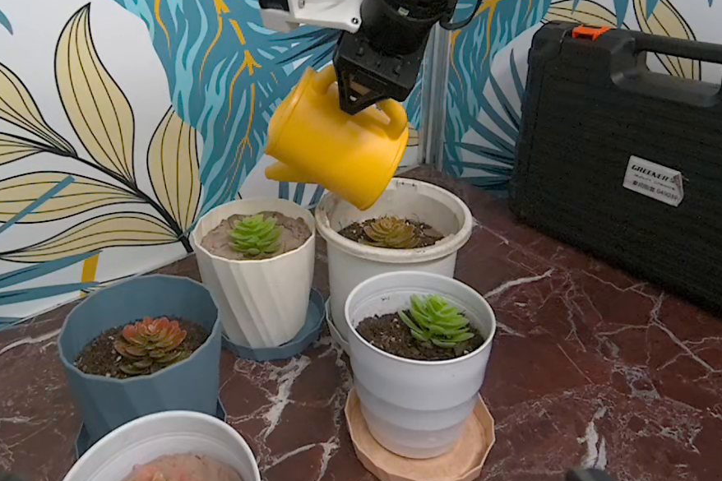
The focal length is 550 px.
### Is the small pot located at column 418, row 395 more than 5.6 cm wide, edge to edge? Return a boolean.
true

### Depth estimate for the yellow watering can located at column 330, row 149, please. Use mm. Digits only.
530

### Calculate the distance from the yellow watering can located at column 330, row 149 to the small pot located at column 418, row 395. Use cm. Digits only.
21.8

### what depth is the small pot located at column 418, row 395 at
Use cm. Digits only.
44.7

